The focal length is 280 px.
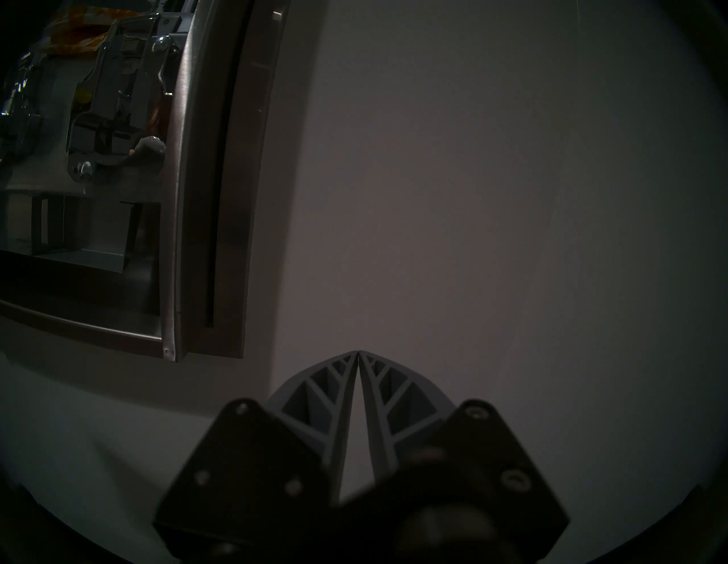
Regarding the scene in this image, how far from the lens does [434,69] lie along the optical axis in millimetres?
193

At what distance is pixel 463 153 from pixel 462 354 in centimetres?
17.4

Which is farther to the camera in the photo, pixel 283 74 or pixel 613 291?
pixel 613 291

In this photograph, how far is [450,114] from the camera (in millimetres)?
202

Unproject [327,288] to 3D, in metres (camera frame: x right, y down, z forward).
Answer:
(-0.025, 0.007, 0.220)

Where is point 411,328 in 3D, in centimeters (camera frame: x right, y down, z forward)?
(4.5, 4.2, 23.6)

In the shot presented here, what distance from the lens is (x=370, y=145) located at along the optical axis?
201mm

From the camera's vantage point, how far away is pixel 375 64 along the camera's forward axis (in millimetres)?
188

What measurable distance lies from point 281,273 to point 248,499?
0.584 feet

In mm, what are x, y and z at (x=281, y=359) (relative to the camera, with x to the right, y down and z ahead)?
(-66, 66, 228)

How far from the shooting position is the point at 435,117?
20.1 centimetres

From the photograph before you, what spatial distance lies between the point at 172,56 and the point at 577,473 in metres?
0.587

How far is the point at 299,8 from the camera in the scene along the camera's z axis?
0.173 meters

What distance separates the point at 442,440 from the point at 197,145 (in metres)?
0.172

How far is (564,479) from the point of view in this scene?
30.3 centimetres

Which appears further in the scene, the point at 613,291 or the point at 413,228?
the point at 613,291

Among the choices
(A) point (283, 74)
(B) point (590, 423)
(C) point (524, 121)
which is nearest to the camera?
(A) point (283, 74)

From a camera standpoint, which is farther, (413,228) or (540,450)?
(540,450)

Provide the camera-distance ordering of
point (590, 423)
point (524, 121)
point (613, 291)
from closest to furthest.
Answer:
point (524, 121) → point (613, 291) → point (590, 423)

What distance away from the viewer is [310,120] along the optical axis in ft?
0.631

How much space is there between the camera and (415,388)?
0.281 feet

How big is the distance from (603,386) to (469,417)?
0.345 m

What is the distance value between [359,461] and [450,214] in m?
0.251
